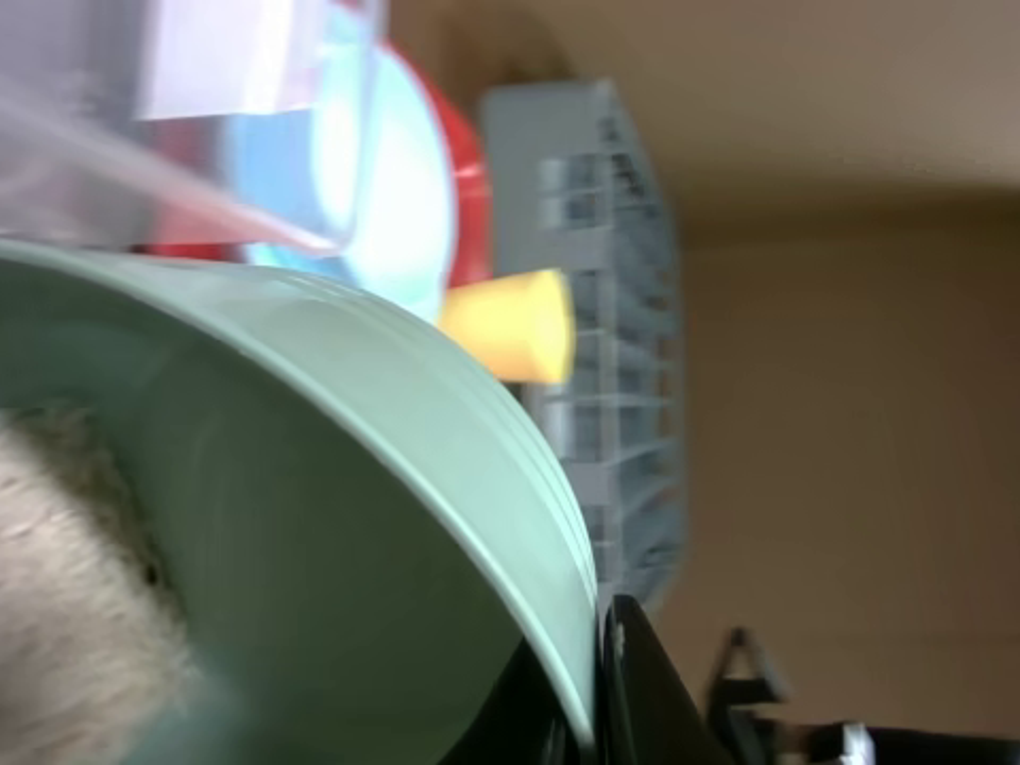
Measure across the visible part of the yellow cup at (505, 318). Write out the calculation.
Physical size: about 6.6 cm
Opposite edges: (500, 278), (513, 382)
Size in the image = sqrt((513 - 500)^2 + (382 - 278)^2) = 105 px
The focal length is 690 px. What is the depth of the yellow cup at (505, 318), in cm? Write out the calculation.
Distance = focal length * physical size / size in the image = 690 * 6.6 / 105 = 43.4 cm
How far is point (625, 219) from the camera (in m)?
0.830
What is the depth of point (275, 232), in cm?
16.8
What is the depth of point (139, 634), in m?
0.113
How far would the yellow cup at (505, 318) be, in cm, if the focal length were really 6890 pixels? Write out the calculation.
Distance = focal length * physical size / size in the image = 6890 * 6.6 / 105 = 433.1 cm
